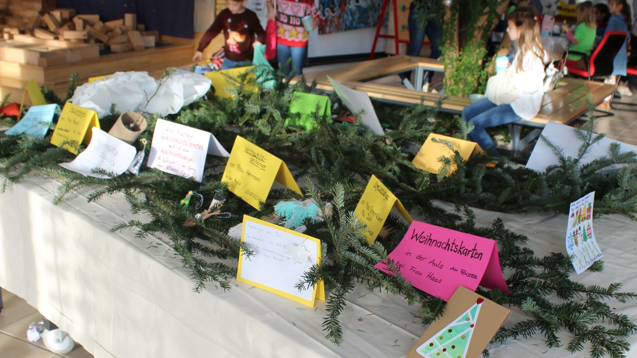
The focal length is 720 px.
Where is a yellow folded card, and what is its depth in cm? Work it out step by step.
Location: (279, 260)
Edges: (242, 228), (324, 298)
Size in the image = sqrt((324 - 242)^2 + (298 - 228)^2) = 108 px
Actual size ≈ 19.8 cm
Distance = focal length * actual size / size in the image = 720 * 19.8 / 108 = 132.0 cm
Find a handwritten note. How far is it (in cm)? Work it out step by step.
Location: (447, 261)
Edges: (391, 252), (500, 269)
Size in the image = sqrt((500 - 391)^2 + (269 - 252)^2) = 110 px
Actual size ≈ 20.1 cm
Distance = focal length * actual size / size in the image = 720 * 20.1 / 110 = 131.6 cm
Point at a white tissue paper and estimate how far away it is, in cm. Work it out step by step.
Location: (141, 93)
Edges: (70, 98), (211, 84)
Size in the image = sqrt((211 - 70)^2 + (98 - 84)^2) = 142 px
Actual size ≈ 41.0 cm
Distance = focal length * actual size / size in the image = 720 * 41.0 / 142 = 207.9 cm
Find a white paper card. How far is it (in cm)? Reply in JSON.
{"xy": [568, 147], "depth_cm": 185.0}
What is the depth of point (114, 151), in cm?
179.3
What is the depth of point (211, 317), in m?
1.320
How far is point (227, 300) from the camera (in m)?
1.299
